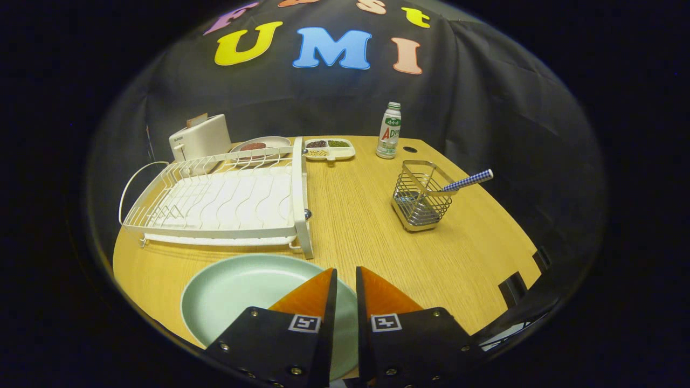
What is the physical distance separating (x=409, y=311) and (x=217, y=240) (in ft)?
0.805

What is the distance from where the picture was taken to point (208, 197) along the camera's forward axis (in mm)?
301

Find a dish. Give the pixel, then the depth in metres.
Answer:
(277, 143), 0.538 metres

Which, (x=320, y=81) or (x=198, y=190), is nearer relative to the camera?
(x=198, y=190)

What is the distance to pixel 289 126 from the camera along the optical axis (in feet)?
2.234

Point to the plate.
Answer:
(242, 296)

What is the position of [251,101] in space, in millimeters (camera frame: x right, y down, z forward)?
(-411, -484, 541)

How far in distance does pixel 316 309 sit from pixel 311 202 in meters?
0.268

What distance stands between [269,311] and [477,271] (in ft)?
1.024

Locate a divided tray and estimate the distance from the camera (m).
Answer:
(330,149), 0.509 m

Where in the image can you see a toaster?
(200, 137)

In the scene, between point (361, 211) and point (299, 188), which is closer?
point (299, 188)

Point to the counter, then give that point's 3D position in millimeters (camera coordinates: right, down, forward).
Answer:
[377, 242], at (45, 76, 270)

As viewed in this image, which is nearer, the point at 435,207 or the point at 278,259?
the point at 278,259

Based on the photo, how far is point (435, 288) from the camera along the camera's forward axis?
0.203 metres

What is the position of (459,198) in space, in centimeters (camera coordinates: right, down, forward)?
(27.9, -0.7, 38.6)

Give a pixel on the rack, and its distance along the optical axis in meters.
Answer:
(226,202), 0.298 meters

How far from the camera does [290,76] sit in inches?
20.57

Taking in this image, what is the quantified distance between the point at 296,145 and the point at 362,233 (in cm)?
19.3

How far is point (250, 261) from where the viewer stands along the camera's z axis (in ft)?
0.606

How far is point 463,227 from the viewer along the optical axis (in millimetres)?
306

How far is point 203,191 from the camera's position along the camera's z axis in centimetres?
31.3

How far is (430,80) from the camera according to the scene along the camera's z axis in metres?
0.650
